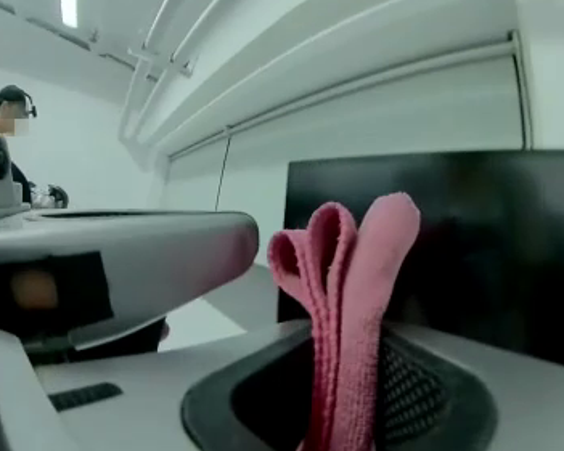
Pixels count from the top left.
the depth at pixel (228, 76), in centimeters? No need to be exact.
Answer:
Looks like 147 cm.
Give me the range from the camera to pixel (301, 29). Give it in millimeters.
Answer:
The camera is 920 mm from pixel (301, 29).
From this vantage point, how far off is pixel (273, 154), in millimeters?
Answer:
It's roughly 1388 mm from the lens.
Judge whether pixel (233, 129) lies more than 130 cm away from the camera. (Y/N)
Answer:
Y
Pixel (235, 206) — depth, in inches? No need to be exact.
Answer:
Estimated at 66 in.
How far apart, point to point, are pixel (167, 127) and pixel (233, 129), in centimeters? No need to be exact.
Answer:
I get 144 cm.
